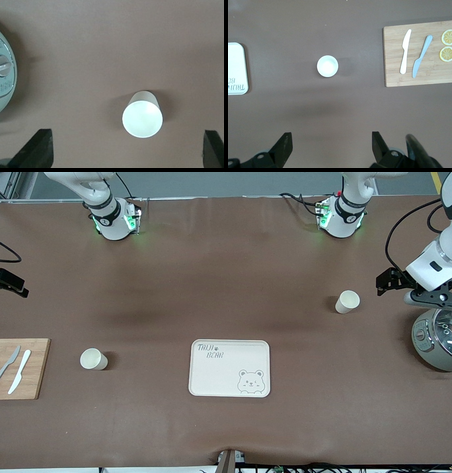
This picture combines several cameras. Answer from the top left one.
Would the gripper still be short of the white cup seen at (x=142, y=114) after advancing 500 mm in the direction it points? (Y/N)

N

In the left-right direction, how far is the white cup seen at (x=142, y=114) from the fingers? Report lengths in mm.

7 right

